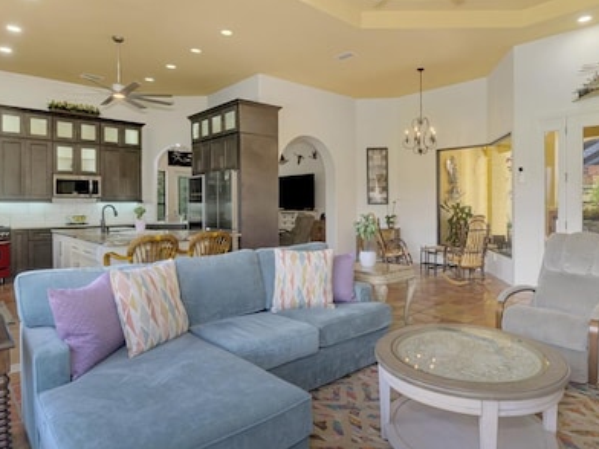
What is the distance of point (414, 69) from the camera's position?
6.30 metres

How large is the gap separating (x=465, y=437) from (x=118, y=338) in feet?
6.33

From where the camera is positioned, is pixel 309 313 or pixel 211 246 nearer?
pixel 309 313

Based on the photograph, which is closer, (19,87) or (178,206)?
(19,87)

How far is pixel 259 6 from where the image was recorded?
4.26 meters

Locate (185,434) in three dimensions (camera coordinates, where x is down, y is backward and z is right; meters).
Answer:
(0.76, -1.56, -0.40)

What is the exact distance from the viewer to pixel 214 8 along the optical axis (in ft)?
14.2

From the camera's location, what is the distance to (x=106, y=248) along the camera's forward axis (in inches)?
178

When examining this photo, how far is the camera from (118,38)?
5251 mm

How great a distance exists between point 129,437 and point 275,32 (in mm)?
4642

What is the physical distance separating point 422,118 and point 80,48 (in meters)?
5.66

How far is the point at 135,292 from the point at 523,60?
5.63 m

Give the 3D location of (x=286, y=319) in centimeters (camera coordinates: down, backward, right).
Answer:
(66, -290, -8)

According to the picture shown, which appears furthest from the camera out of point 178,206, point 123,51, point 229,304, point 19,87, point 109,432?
point 178,206

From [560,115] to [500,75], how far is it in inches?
53.3

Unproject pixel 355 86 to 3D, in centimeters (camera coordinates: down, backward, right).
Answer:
(-257, -727, 105)

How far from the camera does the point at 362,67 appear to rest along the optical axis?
622 cm

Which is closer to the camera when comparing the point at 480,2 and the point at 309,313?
the point at 309,313

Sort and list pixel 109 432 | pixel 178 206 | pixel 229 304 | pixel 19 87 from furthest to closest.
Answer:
pixel 178 206
pixel 19 87
pixel 229 304
pixel 109 432

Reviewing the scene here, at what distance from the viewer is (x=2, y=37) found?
5301 mm

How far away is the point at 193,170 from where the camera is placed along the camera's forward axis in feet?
24.7

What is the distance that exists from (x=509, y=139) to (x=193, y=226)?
18.0ft

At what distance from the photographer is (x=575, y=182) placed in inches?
196
